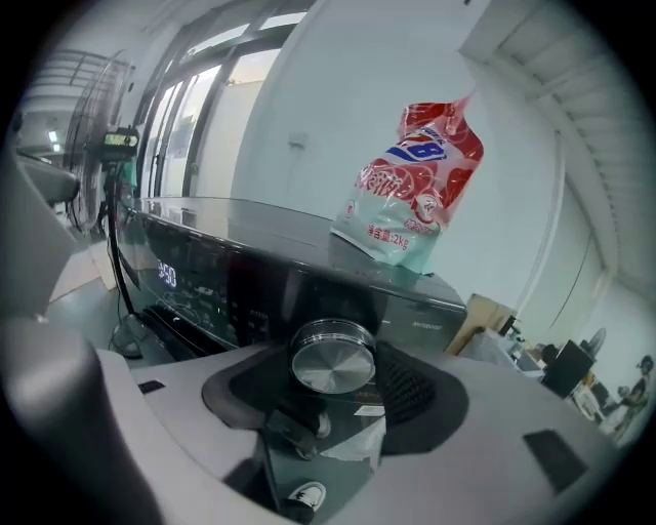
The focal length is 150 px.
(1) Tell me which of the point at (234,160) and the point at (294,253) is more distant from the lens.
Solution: The point at (234,160).
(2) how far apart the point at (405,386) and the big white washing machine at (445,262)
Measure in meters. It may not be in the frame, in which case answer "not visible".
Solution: not visible
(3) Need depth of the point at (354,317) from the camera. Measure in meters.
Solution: 0.104 m.
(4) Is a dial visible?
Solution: Yes.
